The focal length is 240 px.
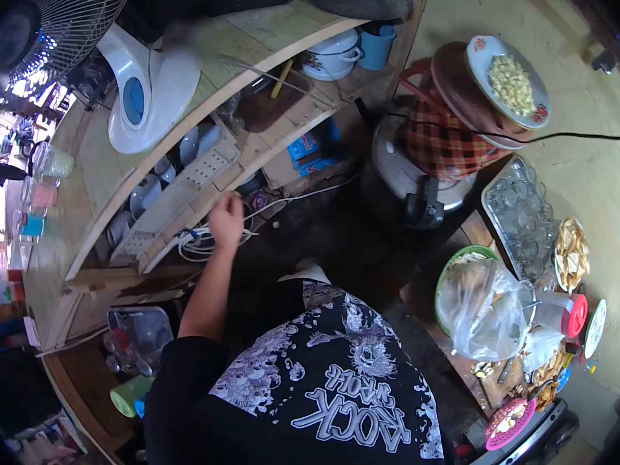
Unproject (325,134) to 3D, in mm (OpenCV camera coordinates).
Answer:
(72, -442, 1011)

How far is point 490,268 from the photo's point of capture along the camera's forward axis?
449 mm

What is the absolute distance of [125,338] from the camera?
0.61 m

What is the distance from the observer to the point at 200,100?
35.5cm

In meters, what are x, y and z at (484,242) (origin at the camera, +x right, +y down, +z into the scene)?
(0.510, 0.028, 0.562)

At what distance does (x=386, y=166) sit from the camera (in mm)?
647

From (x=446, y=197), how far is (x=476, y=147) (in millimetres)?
252

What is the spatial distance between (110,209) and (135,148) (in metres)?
0.15

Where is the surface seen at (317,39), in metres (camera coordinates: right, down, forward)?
(0.016, -0.401, 0.374)

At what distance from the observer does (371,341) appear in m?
0.28

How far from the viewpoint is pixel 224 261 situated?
45.2 centimetres

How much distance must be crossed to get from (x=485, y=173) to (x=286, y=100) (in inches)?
26.44

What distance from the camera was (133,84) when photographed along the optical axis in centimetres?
30.1

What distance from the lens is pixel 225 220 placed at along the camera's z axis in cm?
47.1

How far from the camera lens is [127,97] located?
308 mm

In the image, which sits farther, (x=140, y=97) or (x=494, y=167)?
(x=494, y=167)

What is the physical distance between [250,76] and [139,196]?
591 millimetres

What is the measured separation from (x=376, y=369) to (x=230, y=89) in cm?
50.2

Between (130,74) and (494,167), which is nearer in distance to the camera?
(130,74)

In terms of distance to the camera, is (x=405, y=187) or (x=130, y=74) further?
(x=405, y=187)

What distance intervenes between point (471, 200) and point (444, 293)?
0.34 metres
